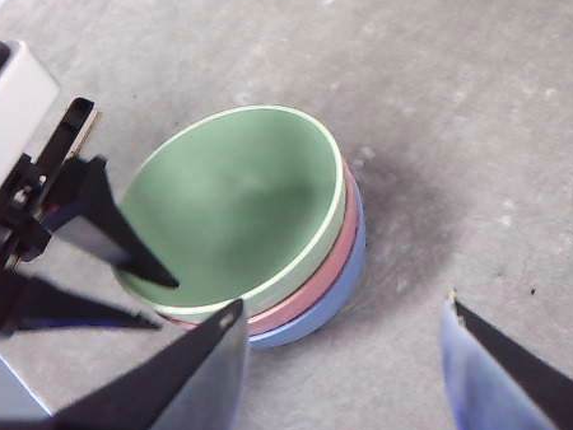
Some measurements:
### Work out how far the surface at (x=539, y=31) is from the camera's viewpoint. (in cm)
Its depth is about 46.1 cm.

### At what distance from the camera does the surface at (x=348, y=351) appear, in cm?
38.7 cm from the camera.

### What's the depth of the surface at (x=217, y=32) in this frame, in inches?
23.9 in.

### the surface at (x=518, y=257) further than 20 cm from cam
yes

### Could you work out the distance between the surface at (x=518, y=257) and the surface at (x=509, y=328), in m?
Roughly 0.050 m.

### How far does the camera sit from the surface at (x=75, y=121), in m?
Close to 0.318 m.

